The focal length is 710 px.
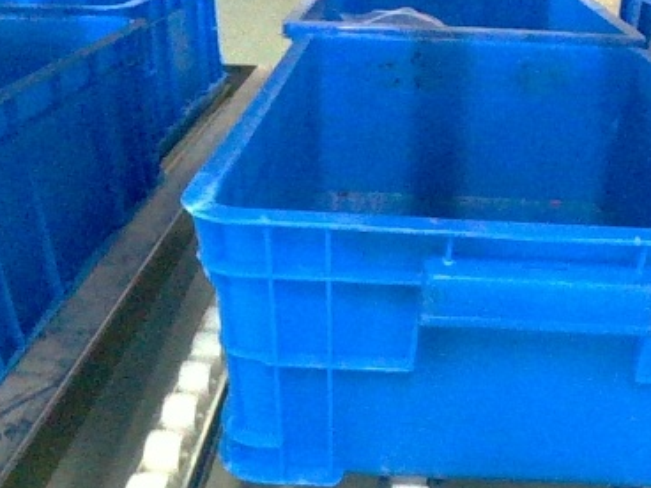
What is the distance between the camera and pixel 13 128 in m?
0.496

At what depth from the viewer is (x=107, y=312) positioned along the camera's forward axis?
522mm

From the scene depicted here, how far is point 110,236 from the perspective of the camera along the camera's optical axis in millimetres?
665

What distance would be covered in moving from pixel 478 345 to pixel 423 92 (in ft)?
1.441

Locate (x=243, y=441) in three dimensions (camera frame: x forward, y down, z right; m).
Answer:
(0.377, 0.107, -0.044)

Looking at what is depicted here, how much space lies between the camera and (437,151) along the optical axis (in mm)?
754

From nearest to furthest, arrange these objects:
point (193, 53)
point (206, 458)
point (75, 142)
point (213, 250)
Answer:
point (213, 250) < point (206, 458) < point (75, 142) < point (193, 53)

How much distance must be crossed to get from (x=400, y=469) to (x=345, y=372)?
0.257 feet

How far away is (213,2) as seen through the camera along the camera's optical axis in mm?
1075

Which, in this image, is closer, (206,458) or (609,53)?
(206,458)

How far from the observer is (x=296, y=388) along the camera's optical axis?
0.358 m

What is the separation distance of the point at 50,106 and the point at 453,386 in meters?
0.377

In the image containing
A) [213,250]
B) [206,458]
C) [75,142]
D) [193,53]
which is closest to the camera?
[213,250]

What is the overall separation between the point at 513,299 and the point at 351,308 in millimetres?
76

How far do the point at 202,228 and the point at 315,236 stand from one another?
0.052 metres

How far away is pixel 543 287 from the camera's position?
0.970 ft

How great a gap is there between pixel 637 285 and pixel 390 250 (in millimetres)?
110

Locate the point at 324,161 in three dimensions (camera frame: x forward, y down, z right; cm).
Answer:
(76.4, -8.6, 0.1)

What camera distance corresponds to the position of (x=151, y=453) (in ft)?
1.358

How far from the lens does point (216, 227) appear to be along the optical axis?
32.0 cm

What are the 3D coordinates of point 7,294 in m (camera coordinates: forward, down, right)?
(0.485, 0.035, -0.210)

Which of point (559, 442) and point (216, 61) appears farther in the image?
point (216, 61)
